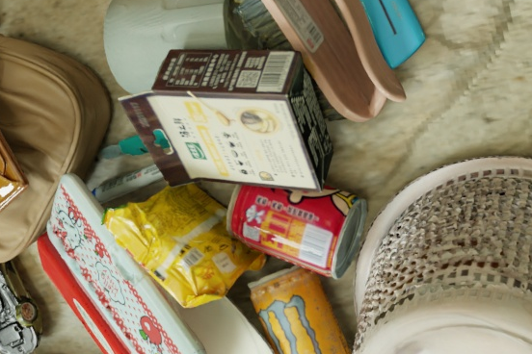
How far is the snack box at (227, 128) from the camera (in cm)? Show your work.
Opposite edges: (125, 112), (326, 122)
Physical size ~ 14.7 cm
Size in pixels = sqrt((326 - 125)**2 + (122 - 112)**2) = 201 px
Focal length ~ 880 px
Distance = focal length * physical size / size in pixels = 880 * 14.7 / 201 = 64.4 cm
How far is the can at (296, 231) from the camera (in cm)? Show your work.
Opposite edges: (230, 198), (360, 242)
Physical size ~ 10.7 cm
Size in pixels = sqrt((360 - 230)**2 + (242 - 198)**2) = 137 px
Distance = focal length * physical size / size in pixels = 880 * 10.7 / 137 = 68.7 cm
